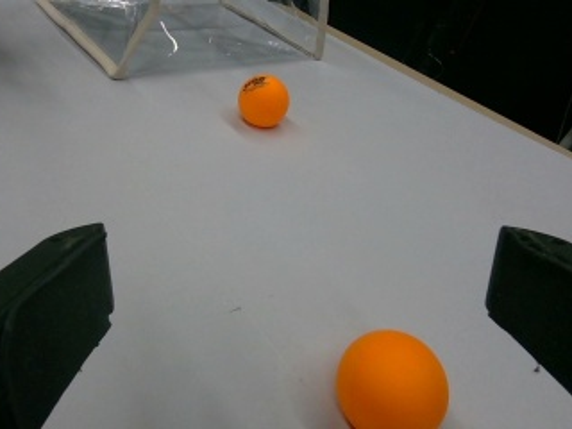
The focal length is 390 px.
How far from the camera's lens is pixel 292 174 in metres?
0.273

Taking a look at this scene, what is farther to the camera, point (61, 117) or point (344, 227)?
point (61, 117)

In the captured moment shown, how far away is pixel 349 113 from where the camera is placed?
36.7cm

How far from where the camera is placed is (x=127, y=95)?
305mm

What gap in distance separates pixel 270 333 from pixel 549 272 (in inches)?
4.81

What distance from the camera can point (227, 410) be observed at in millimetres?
146

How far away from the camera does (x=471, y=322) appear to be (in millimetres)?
208

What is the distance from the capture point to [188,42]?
41.7 cm

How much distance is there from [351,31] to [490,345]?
1560mm

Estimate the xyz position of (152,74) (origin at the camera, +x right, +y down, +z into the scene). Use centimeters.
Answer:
(-12.0, -12.6, 34.2)

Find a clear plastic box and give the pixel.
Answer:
(156, 27)

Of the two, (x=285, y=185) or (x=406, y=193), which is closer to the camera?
(x=285, y=185)

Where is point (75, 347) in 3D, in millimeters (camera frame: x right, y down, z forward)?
(-39, 25, 69)

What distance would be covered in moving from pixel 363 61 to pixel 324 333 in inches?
15.93

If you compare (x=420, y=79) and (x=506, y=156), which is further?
(x=420, y=79)

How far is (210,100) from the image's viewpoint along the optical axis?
32.8 centimetres

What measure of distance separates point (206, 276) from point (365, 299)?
0.270ft

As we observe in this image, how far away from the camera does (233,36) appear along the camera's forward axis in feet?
1.509
